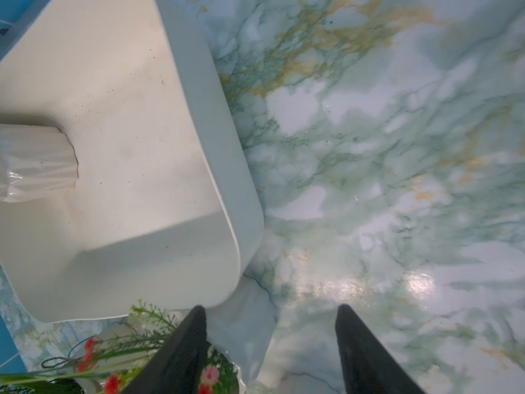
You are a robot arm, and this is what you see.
<question>would 0.01 metres of forward travel leave the gripper short of the orange-flowered potted gypsophila seen at column 100, row 368</question>
<answer>Yep</answer>
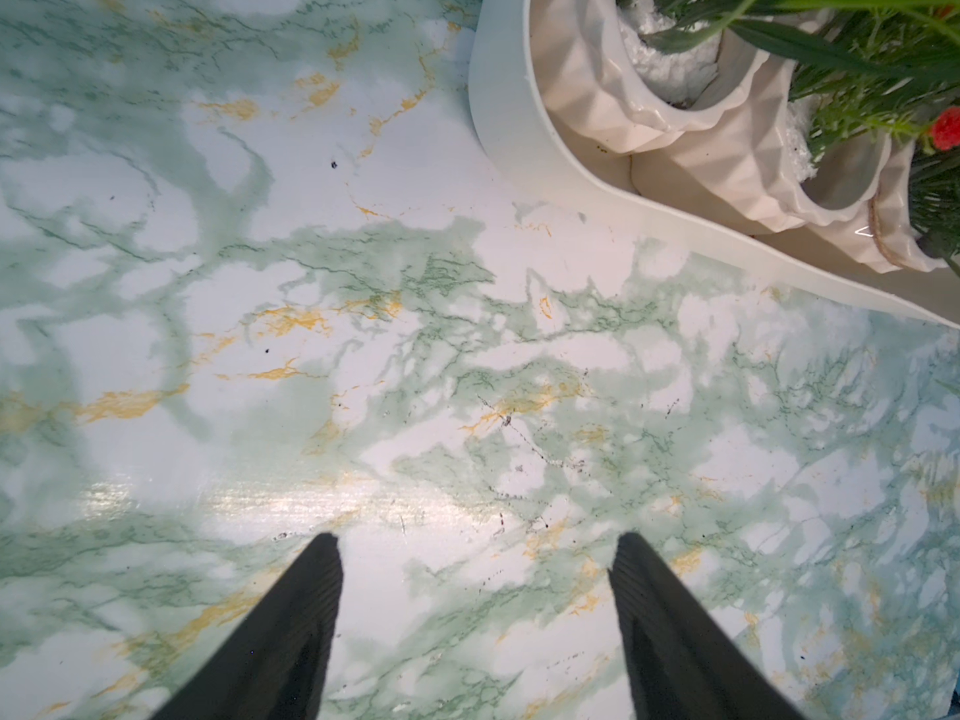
<question>would 0.07 metres of forward travel leave the gripper short of the white ribbed pot seen at column 876, row 238</question>
<answer>Yep</answer>
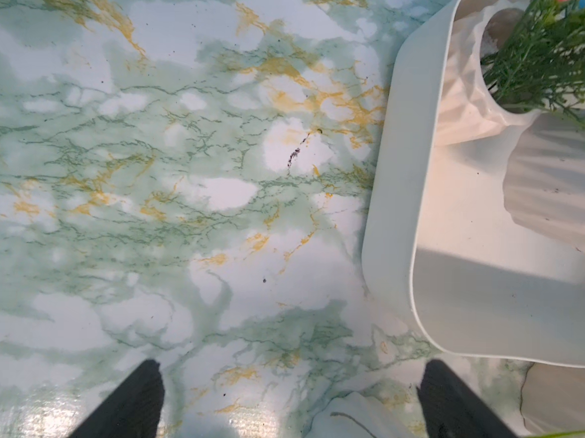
<question>would 0.11 metres of forward travel leave the gripper short of the neighbour pot seen at column 351, row 437</question>
<answer>Nope</answer>
